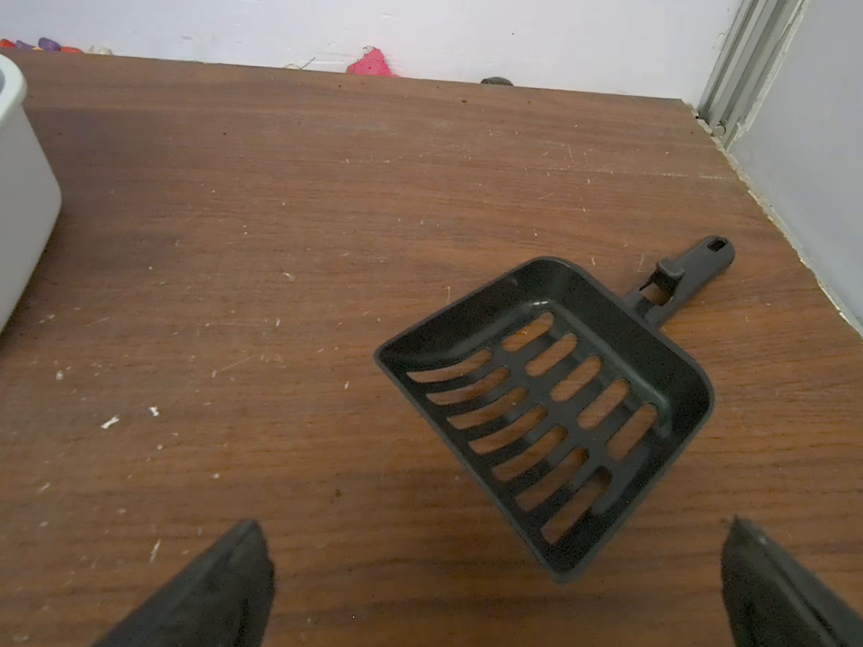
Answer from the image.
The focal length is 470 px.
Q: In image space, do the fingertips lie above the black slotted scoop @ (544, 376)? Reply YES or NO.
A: NO.
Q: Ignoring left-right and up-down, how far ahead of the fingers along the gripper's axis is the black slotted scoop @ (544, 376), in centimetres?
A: 11 centimetres ahead.
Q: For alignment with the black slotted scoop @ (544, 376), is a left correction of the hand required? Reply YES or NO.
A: NO
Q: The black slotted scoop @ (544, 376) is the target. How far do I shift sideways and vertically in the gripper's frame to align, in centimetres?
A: Shift 2 centimetres right and 4 centimetres down.
